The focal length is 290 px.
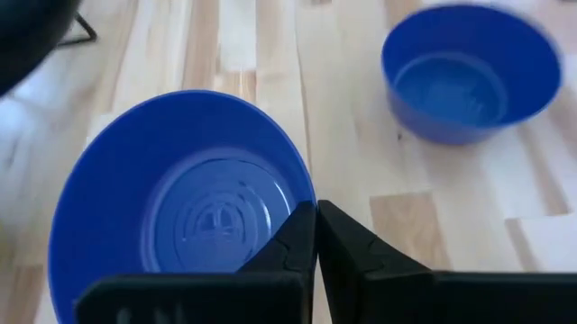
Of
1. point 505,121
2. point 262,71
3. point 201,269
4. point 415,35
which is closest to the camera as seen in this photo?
point 201,269

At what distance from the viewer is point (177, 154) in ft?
0.488

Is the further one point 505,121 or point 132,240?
point 505,121

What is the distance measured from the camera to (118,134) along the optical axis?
13.2 centimetres

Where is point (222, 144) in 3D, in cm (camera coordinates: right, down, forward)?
(-3.5, -1.0, 14.8)

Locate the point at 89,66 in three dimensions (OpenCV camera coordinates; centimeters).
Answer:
(-23.8, -11.7, 34.2)

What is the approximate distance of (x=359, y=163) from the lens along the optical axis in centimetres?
24.0

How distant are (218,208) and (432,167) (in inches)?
6.71

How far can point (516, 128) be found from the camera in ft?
0.768

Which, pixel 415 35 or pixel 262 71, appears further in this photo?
pixel 262 71

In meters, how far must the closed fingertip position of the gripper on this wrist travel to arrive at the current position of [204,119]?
0.070

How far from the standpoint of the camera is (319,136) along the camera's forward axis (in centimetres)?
25.7

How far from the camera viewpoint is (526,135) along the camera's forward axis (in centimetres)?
23.0

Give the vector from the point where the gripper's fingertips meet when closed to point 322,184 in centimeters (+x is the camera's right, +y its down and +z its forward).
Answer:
(1.6, -0.3, 12.7)

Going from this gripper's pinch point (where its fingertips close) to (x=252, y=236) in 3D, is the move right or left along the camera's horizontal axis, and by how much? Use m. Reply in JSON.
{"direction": "left", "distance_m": 0.029}

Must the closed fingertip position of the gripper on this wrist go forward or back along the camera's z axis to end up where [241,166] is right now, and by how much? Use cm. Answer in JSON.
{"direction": "forward", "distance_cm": 4.0}

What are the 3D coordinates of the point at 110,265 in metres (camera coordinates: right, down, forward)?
(-0.085, 0.048, 0.137)

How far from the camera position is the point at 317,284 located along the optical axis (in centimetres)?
20.4

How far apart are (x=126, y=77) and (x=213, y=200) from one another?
25.3 centimetres

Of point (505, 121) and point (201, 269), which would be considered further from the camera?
point (505, 121)

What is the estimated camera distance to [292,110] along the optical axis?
0.896ft

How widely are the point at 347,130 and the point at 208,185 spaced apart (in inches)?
5.71

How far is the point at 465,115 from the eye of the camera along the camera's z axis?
0.244 meters

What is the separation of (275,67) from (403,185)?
0.561ft

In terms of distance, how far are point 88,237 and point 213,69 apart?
0.224 meters

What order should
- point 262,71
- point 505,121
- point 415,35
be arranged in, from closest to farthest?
point 505,121, point 415,35, point 262,71

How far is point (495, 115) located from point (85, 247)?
292 mm
